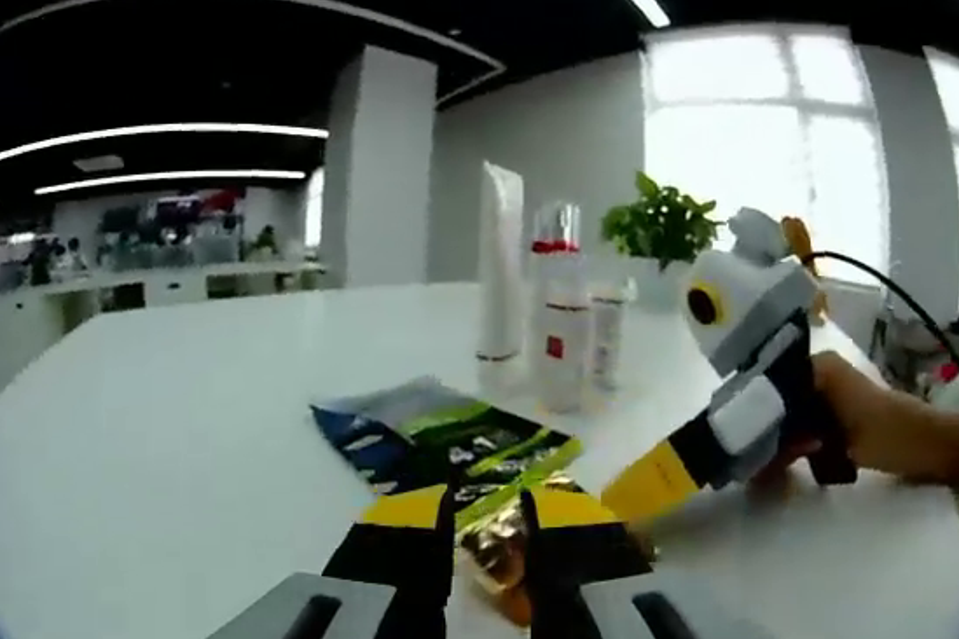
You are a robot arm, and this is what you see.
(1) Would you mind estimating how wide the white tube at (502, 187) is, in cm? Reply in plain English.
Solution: Around 3.3 cm, I'd say.
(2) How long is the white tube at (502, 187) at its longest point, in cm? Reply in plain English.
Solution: I make the white tube at (502, 187) about 16.4 cm.
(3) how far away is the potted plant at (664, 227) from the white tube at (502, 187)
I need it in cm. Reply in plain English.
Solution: 77.8 cm or so.
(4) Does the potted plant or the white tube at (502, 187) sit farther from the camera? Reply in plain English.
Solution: Looks like the potted plant.
